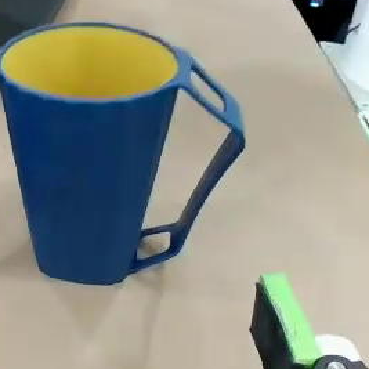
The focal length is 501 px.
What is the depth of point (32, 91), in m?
0.177
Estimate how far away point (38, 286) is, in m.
0.248
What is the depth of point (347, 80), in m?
0.731
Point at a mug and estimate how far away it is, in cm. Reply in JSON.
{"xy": [97, 159], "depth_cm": 19.4}
